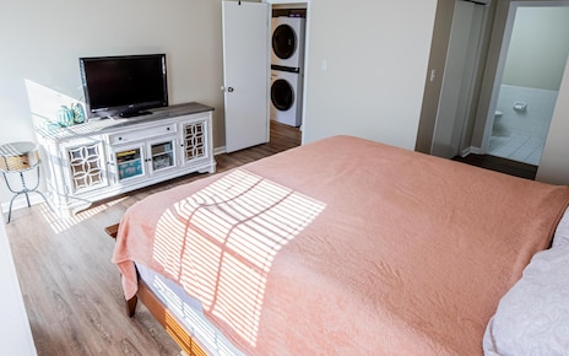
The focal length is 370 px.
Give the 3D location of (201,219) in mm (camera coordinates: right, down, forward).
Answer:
(-395, 193, 1726)

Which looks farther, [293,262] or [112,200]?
[112,200]

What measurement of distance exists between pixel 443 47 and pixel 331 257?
3.07 meters

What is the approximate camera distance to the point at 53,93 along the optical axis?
3.26 metres

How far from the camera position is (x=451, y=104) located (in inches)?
172

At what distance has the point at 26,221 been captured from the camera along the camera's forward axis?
312 cm

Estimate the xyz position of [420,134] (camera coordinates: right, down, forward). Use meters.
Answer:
(1.38, -0.45, 3.82)

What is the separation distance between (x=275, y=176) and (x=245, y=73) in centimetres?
279

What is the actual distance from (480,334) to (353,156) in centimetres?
160

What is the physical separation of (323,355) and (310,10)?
3952mm

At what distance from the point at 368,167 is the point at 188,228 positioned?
51.4 inches

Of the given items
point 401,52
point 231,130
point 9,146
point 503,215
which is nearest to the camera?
point 503,215

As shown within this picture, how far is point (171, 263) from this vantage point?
177 cm

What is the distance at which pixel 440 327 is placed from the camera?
121 cm

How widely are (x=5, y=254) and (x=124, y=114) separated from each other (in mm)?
2533

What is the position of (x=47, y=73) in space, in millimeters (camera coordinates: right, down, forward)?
(-2147, -949, 3173)

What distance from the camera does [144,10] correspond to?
368 centimetres

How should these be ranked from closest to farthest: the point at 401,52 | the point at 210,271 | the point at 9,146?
the point at 210,271 < the point at 9,146 < the point at 401,52

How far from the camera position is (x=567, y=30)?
5319 mm

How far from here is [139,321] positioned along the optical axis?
215 centimetres

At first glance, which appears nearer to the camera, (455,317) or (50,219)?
(455,317)

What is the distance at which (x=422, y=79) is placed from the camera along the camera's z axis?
3583mm

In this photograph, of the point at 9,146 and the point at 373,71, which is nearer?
the point at 9,146
